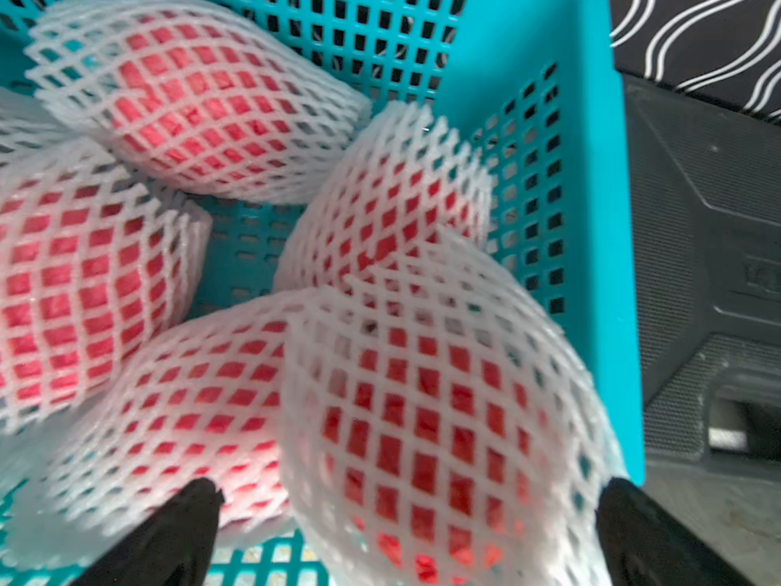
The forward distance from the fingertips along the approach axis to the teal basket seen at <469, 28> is 14.7 cm.
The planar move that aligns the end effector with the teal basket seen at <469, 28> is 2.6 cm to the right and 10.3 cm up.
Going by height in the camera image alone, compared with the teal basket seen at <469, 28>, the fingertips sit lower.
